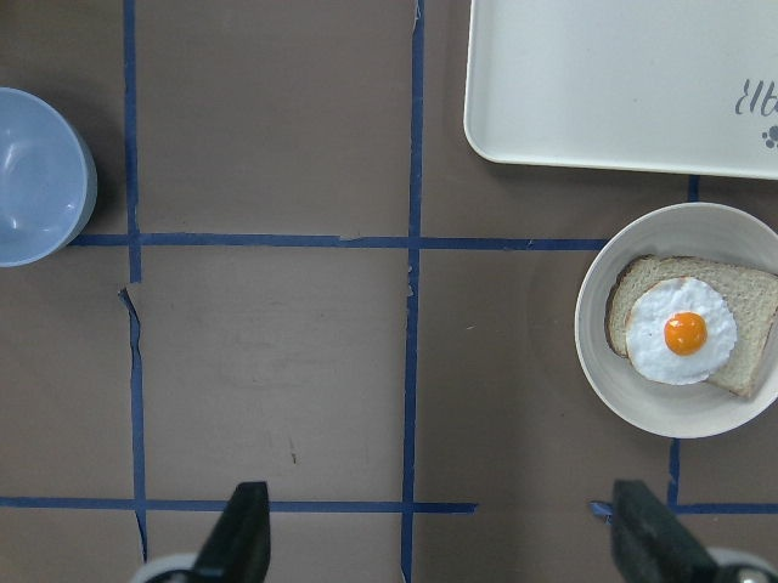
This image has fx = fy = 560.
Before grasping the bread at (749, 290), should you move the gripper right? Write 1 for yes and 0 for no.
1
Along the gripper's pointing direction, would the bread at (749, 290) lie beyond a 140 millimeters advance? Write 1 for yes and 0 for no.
1
